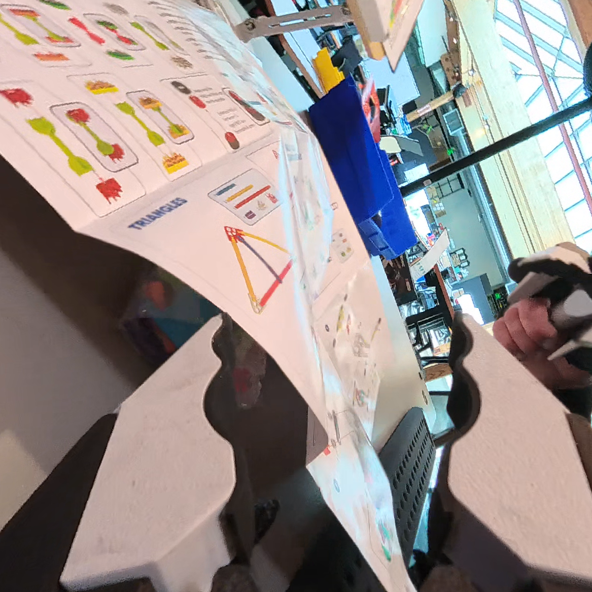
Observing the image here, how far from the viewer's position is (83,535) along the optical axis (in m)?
0.065

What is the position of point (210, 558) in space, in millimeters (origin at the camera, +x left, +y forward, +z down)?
(14, 64, 44)

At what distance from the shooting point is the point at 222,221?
198 mm

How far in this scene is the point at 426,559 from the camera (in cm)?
34.4

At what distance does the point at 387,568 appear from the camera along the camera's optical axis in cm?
23.6

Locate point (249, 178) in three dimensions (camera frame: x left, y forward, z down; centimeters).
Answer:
(2.3, 24.2, -6.2)

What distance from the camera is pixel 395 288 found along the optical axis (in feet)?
7.012

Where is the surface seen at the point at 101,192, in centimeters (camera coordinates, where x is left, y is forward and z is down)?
(6.9, 16.9, -3.6)

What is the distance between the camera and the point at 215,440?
81mm

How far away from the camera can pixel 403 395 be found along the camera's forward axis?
689mm

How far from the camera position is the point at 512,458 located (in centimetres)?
7.0

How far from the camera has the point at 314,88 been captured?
8.755ft
